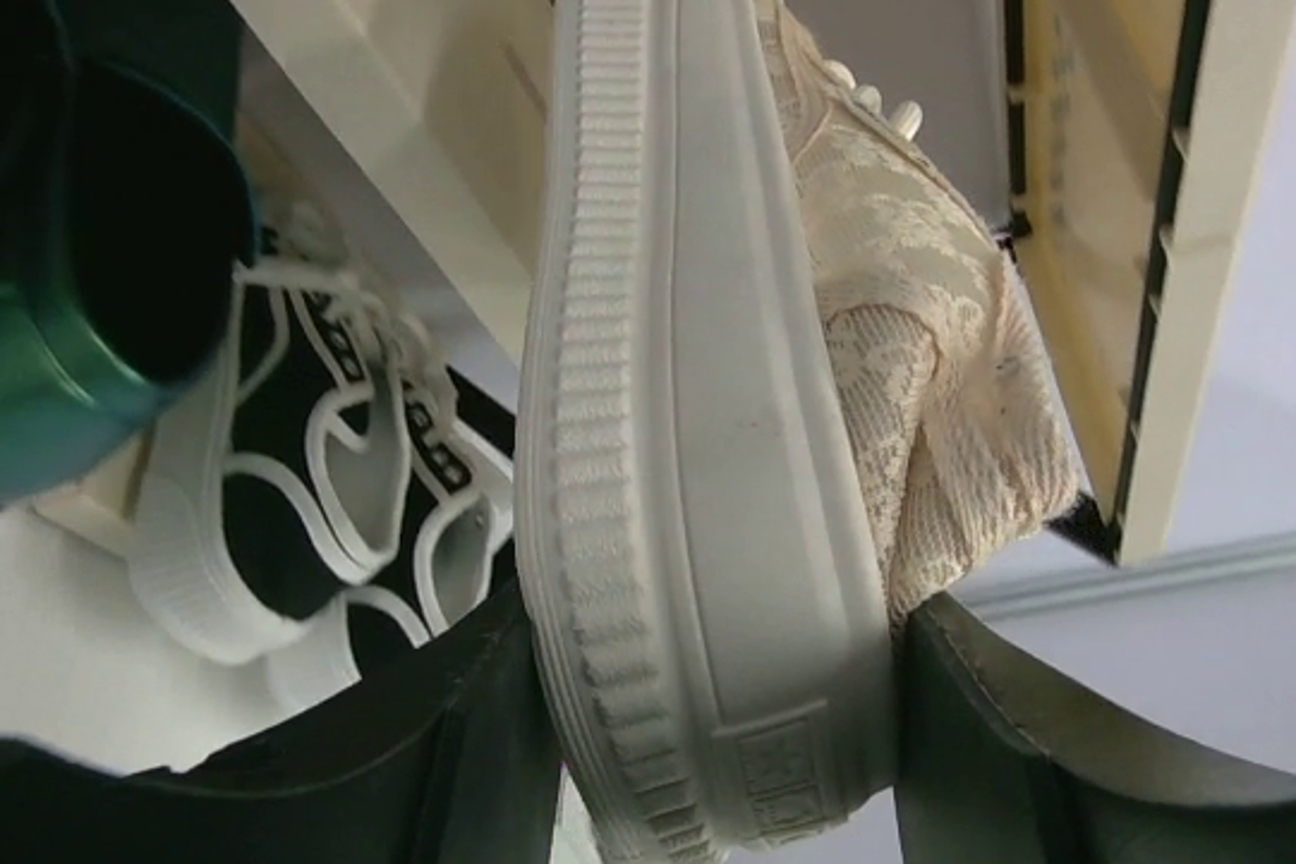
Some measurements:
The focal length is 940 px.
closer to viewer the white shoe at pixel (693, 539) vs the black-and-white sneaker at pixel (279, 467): white shoe
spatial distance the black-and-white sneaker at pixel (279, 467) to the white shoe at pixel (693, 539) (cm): 29.5
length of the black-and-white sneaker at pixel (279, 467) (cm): 17.3
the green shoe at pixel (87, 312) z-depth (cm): 23.9
